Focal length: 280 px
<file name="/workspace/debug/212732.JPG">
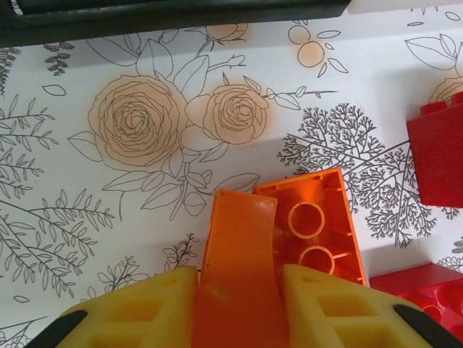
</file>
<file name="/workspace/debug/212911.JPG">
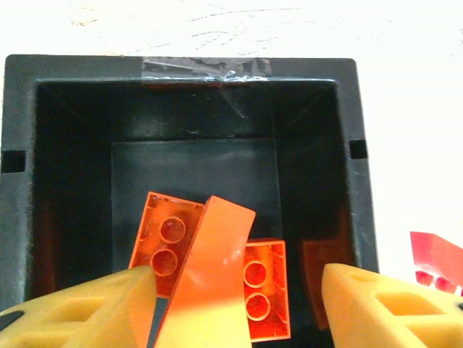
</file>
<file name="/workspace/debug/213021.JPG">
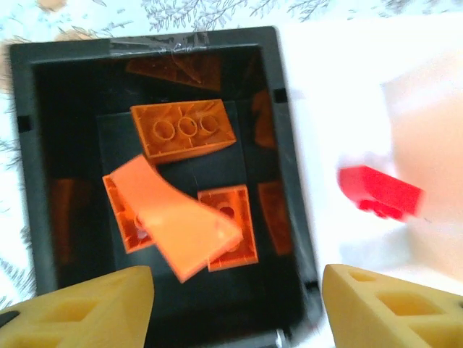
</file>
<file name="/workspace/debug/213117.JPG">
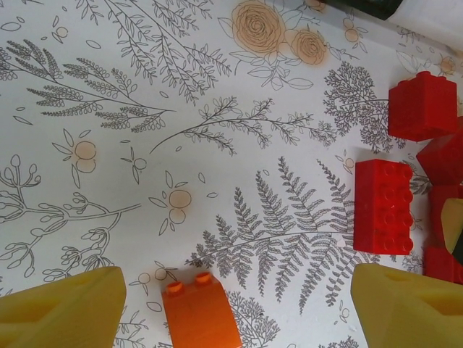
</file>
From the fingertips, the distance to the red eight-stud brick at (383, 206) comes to 5.4 inches.
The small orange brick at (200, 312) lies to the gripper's left.
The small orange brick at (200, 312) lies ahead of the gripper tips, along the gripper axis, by 1.0 inches.
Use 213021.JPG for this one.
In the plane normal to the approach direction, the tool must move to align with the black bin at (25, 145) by 3.5 inches left and 1.3 inches up.
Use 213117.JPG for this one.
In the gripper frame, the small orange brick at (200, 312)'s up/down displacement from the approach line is 2.0 inches down.
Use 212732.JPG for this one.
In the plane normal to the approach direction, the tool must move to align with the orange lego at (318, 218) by 1.1 inches right and 0.6 inches up.
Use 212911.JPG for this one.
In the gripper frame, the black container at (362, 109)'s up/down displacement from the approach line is 1.9 inches up.
